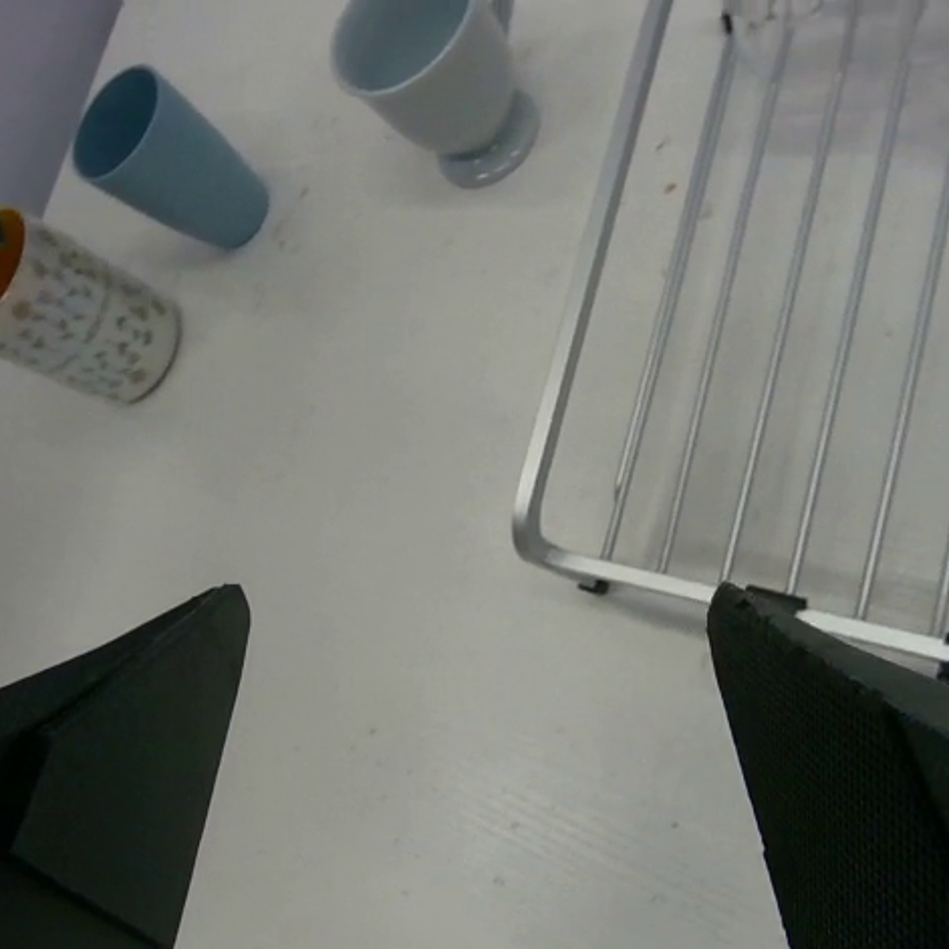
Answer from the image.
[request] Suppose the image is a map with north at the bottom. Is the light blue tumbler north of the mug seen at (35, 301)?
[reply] no
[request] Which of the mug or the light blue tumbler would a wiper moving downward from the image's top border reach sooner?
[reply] the light blue tumbler
